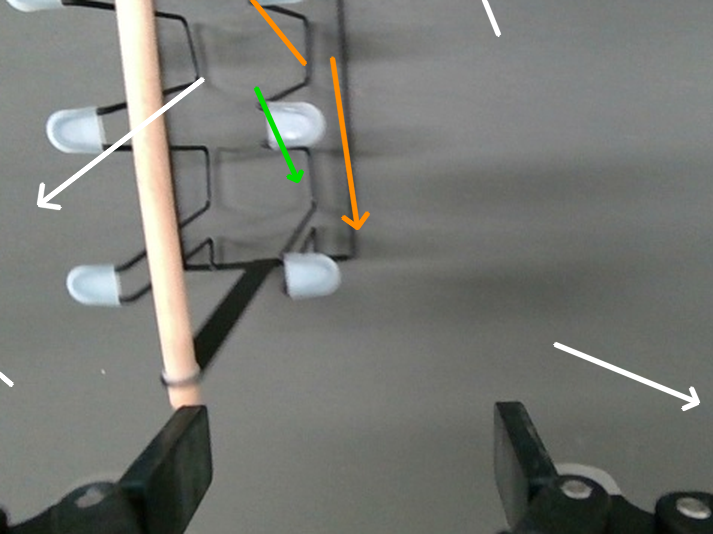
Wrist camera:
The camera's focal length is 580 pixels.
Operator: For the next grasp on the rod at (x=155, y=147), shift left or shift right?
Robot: left
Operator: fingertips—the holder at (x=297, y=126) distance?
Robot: approx. 0.151 meters
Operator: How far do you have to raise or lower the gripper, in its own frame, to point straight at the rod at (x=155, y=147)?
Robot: up 0.089 meters
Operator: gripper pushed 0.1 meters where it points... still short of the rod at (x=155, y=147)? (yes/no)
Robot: no
